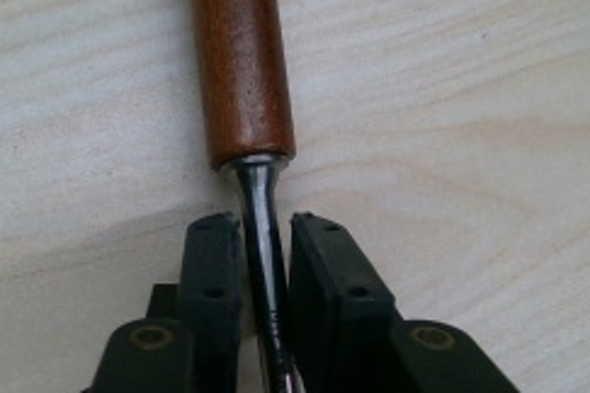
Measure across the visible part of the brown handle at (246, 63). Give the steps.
Actual size ~ 1.5 cm
Edge pixels: (201, 69), (283, 59)
Size in pixels = sqrt((283 - 201)**2 + (69 - 59)**2) = 83 px
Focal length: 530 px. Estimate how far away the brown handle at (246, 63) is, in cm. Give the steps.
Depth = focal length * actual size / size in pixels = 530 * 1.5 / 83 = 9.6 cm
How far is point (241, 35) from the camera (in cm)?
9.1
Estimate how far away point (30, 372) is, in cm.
11.0
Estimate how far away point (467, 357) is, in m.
0.07
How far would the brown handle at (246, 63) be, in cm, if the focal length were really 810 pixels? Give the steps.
Depth = focal length * actual size / size in pixels = 810 * 1.5 / 83 = 14.6 cm
